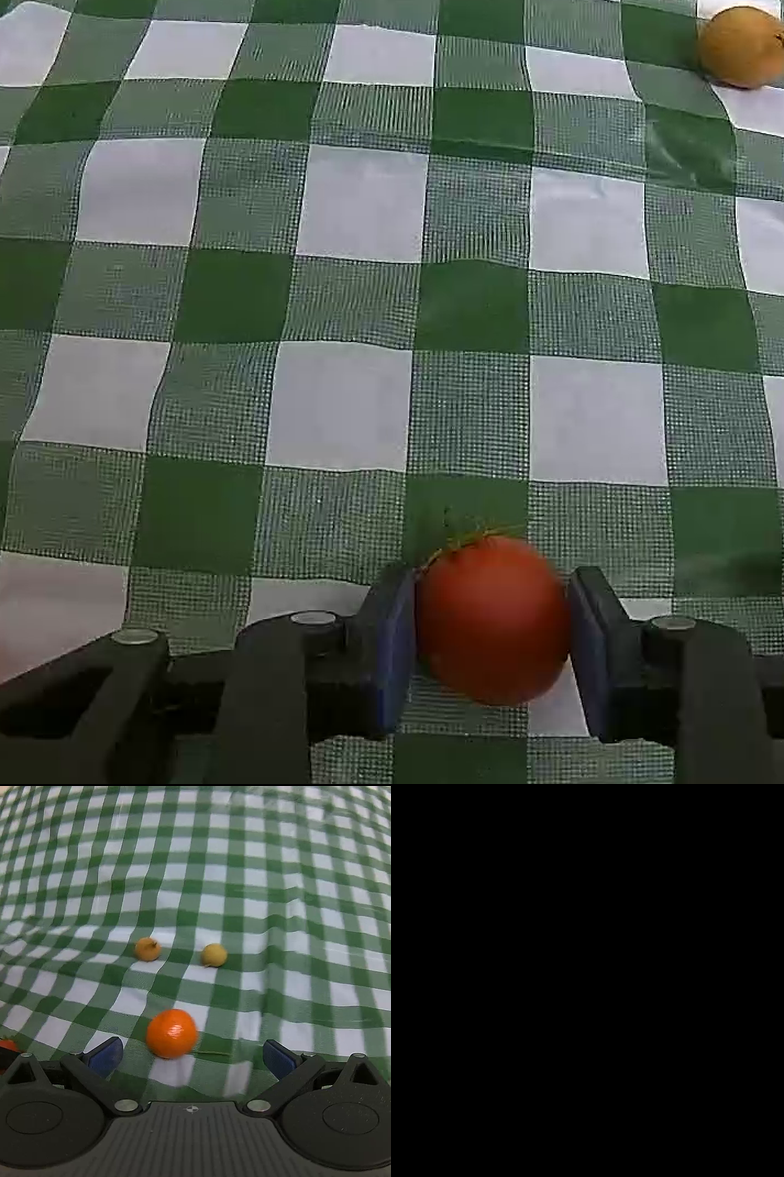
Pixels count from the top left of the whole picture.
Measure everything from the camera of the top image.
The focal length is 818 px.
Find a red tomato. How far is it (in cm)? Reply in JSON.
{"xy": [490, 620], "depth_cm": 13.7}
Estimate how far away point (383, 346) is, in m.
0.19
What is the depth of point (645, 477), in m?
0.19
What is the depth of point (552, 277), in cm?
20.7
